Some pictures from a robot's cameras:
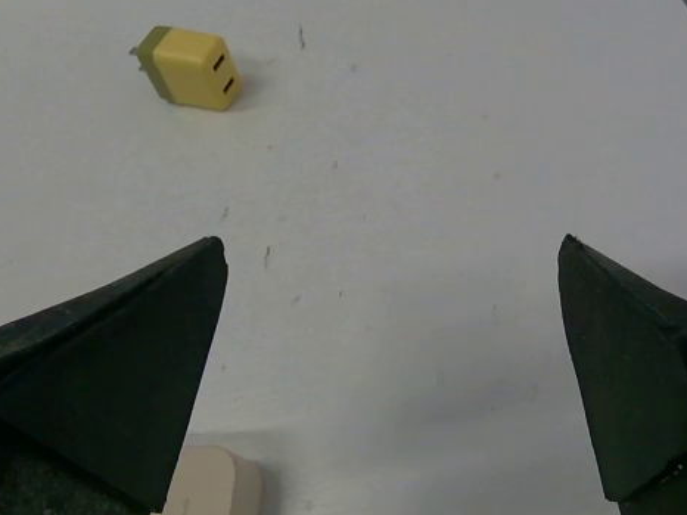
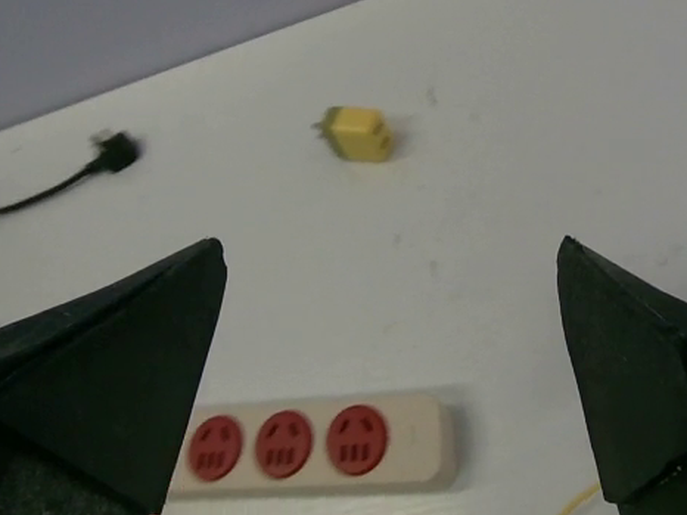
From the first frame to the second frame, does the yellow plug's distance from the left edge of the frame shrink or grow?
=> Grow
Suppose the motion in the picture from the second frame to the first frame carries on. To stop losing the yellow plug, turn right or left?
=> Left
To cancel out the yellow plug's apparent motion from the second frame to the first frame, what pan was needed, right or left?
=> Left
